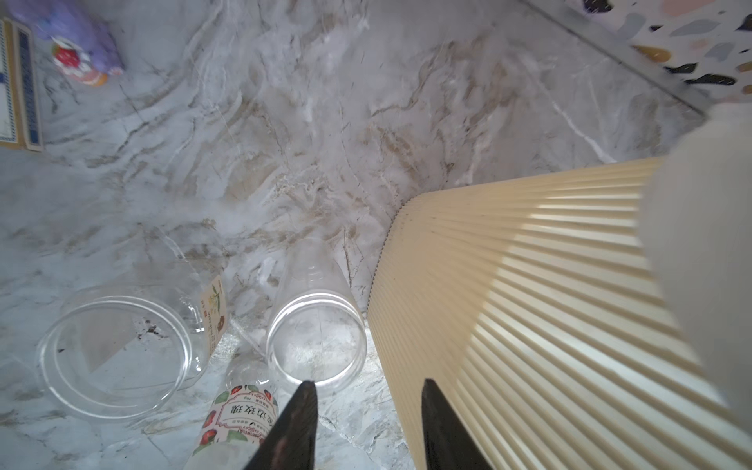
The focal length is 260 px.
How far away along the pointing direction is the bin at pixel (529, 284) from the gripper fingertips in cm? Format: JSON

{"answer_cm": 3.2}

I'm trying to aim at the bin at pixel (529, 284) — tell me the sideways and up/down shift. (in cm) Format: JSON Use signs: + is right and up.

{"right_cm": 6.8, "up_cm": 2.2}

